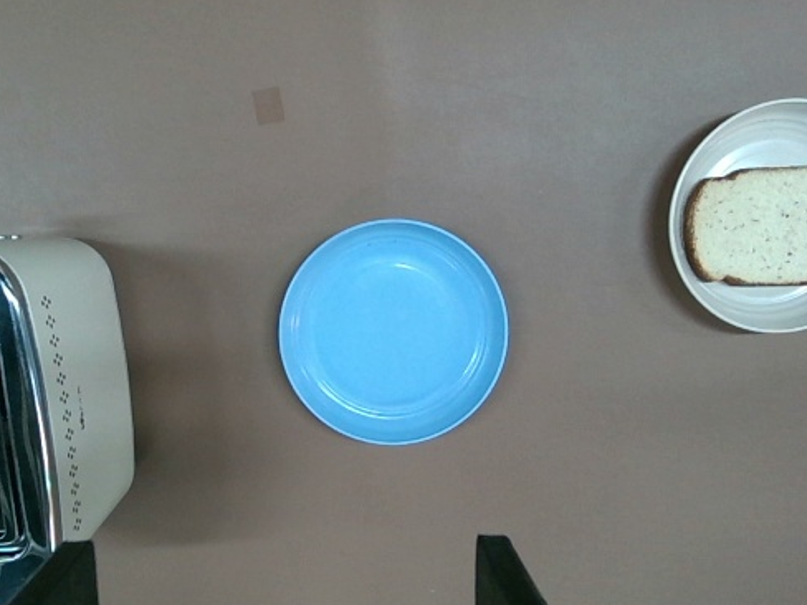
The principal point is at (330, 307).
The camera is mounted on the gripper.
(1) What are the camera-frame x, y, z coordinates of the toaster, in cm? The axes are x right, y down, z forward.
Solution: (-20.7, 1.1, 39.9)
